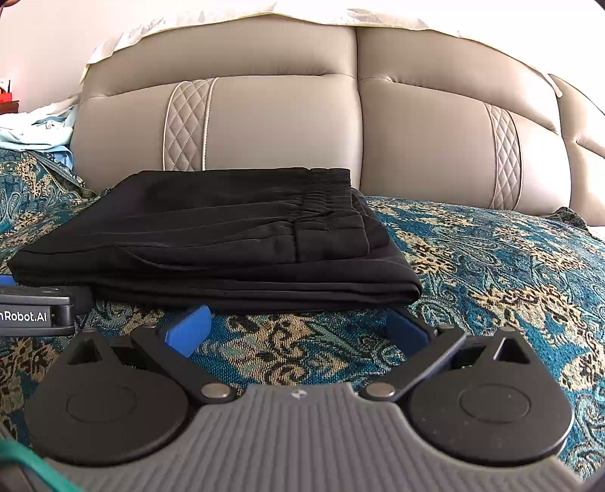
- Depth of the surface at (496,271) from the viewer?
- approx. 19.6cm
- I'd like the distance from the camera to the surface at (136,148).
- approx. 48.5cm
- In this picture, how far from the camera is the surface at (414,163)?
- approx. 49.6cm
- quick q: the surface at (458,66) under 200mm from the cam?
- nope
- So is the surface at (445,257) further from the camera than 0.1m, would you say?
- yep
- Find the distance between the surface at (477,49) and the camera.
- approx. 45.8cm
